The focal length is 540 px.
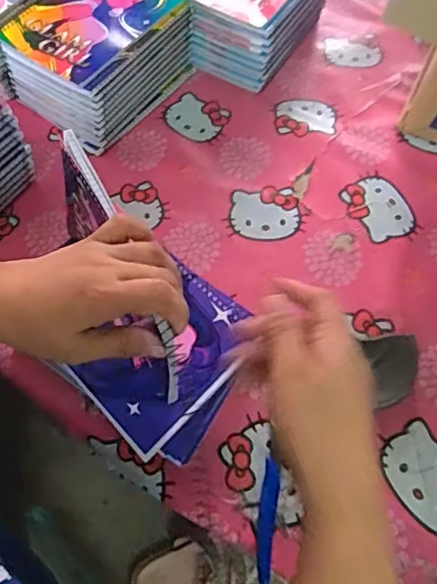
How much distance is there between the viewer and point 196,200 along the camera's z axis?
64.0 centimetres

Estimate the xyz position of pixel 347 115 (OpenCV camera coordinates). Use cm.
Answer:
(16.3, -23.7, 70.8)

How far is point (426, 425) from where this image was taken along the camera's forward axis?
0.56 metres

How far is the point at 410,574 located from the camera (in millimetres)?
514

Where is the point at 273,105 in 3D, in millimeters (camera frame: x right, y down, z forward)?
(70, -255, 709)

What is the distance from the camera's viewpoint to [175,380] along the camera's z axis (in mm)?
491

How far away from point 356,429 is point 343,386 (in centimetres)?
2.4

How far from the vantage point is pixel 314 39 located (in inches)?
30.12

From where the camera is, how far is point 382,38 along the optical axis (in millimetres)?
774

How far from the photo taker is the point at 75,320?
1.094 ft

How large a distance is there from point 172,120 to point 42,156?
0.18m

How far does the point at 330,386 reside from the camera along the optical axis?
0.34 m

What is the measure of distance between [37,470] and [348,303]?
82.4 centimetres

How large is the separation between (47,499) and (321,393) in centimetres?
97.1

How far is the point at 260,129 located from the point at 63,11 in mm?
293

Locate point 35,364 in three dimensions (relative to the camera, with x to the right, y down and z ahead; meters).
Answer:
(-0.186, 0.066, 0.542)

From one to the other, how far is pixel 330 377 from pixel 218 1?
0.51 metres

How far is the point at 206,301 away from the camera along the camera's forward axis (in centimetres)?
52.7
